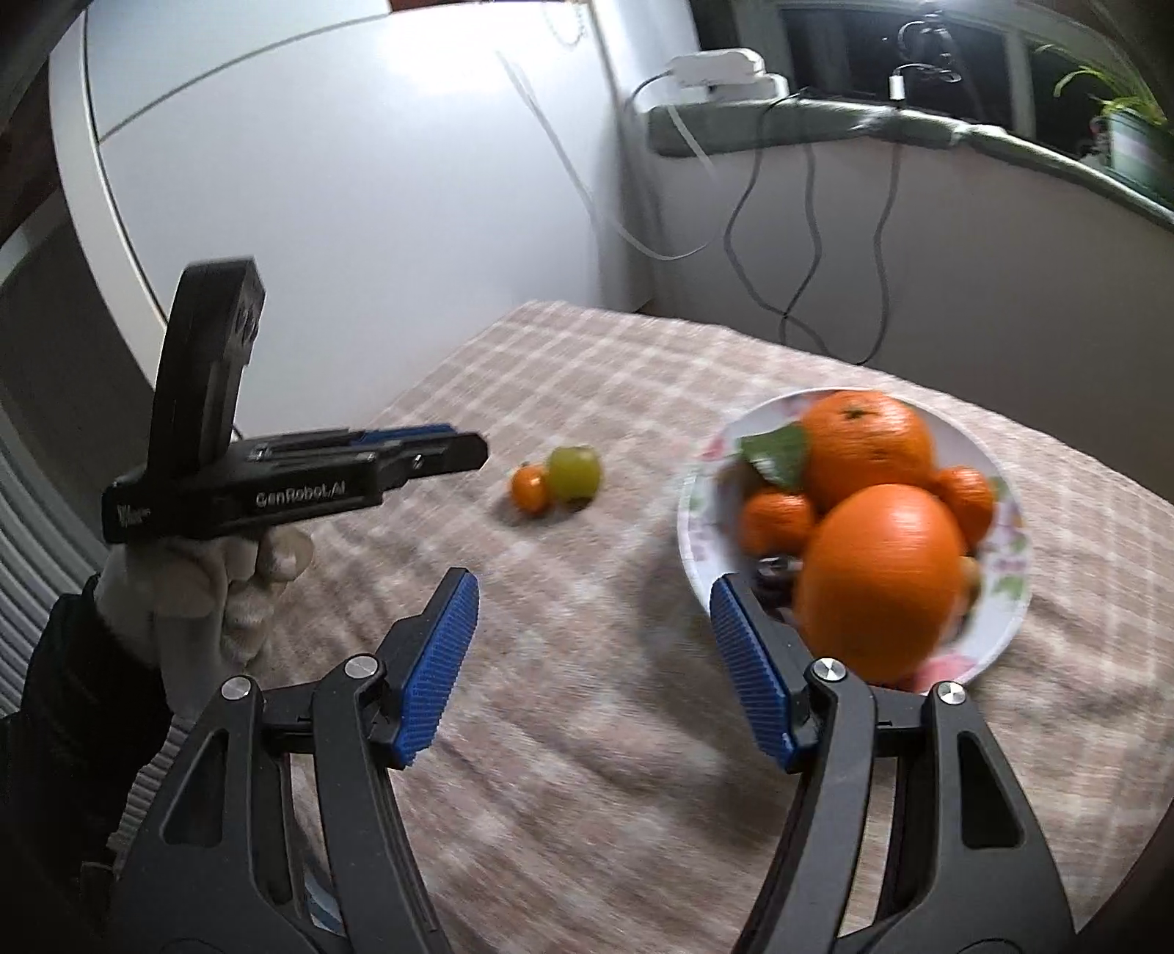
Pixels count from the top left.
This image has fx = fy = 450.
Input: Looking from the camera, should the label 'the green leaf at 776,455 is on the left of the green grape at 572,468' be rejected?
Output: yes
Input: Suppose a coordinate system puts the green grape at 572,468 at a higher x than the green leaf at 776,455. Toward which image side, left or right, does x increase?
Output: left
